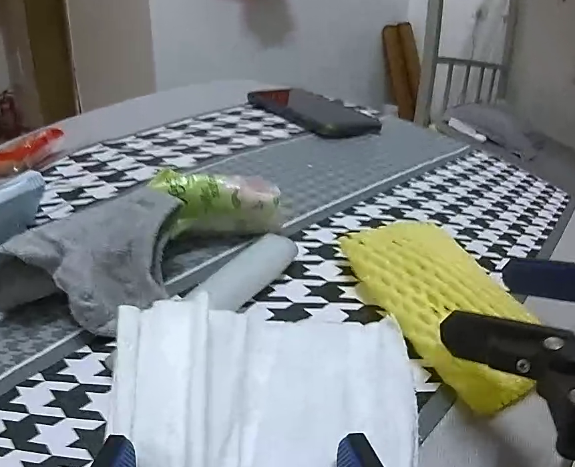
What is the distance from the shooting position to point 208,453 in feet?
0.371

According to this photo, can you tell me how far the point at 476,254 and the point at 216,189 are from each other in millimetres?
160

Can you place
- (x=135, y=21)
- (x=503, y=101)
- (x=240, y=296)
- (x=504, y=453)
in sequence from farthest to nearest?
(x=503, y=101) → (x=135, y=21) → (x=240, y=296) → (x=504, y=453)

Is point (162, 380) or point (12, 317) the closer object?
point (162, 380)

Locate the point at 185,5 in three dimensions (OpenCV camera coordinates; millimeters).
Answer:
(-313, -824, 1257)

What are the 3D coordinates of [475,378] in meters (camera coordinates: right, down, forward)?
(0.076, 0.053, 0.144)

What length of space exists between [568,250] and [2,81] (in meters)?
3.995

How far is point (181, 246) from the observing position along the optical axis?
0.734 feet

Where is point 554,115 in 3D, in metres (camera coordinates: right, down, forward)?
(1.393, -0.704, 1.775)

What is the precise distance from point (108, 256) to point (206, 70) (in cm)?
142.9

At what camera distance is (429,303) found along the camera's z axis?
0.571ft

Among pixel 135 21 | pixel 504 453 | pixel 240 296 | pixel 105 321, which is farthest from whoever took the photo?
pixel 135 21

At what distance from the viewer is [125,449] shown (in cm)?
9.1

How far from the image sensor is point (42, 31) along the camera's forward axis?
2.105 m

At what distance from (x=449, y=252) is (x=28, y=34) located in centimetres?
289.9

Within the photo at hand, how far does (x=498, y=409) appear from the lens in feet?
0.465

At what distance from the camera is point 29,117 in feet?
9.031

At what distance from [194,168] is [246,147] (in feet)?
0.200

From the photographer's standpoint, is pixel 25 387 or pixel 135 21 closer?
pixel 25 387

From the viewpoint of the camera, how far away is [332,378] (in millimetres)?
147

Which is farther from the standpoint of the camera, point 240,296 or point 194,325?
point 240,296

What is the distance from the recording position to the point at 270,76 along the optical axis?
166.6 cm

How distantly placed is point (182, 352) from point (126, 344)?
0.022m
